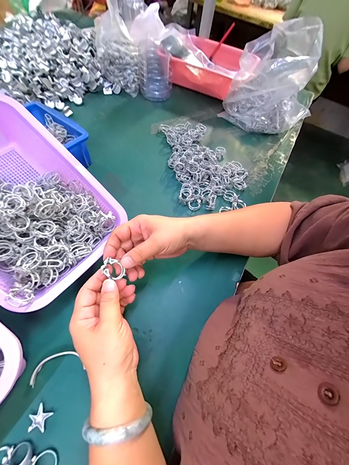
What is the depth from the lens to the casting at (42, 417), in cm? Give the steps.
Edge pixels: (42, 403), (27, 432)
Actual size across the view ≈ 3.8 cm
Apparent size = √((42 − 27)² + (432 − 403)²) = 33 px
Focal length ≈ 190 px
Distance = focal length × actual size ÷ apparent size = 190 × 3.8 ÷ 33 = 21.9 cm
